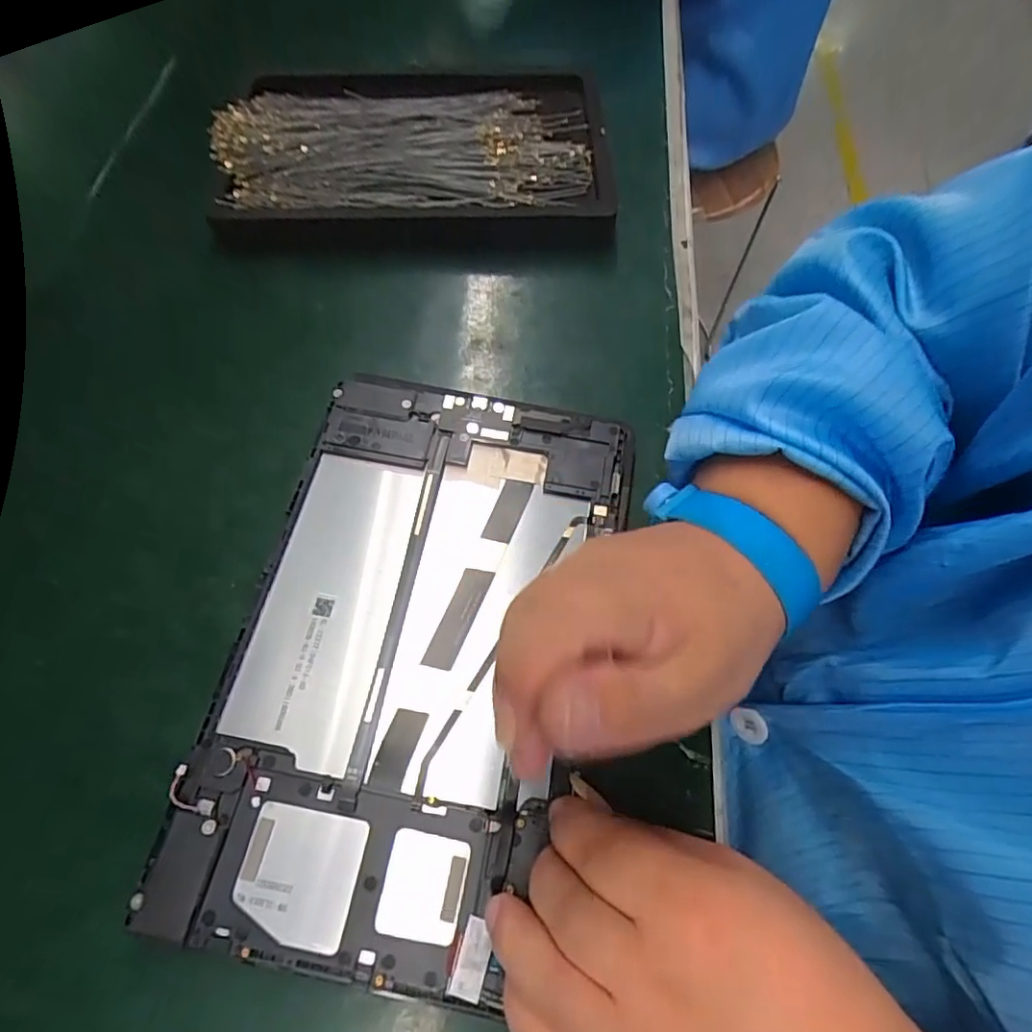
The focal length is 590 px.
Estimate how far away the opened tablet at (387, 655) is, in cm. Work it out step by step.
Edge pixels: (460, 392), (310, 975)
Actual span ≈ 25.5 cm
Span in the image = sqrt((460 - 310)^2 + (975 - 392)^2) = 602 px
Depth = focal length * actual span / span in the image = 590 * 25.5 / 602 = 25.0 cm
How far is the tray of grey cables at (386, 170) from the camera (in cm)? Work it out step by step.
Edge pixels: (212, 160), (611, 160)
Actual span ≈ 26.9 cm
Span in the image = 611 - 212 = 399 px
Depth = focal length * actual span / span in the image = 590 * 26.9 / 399 = 39.8 cm
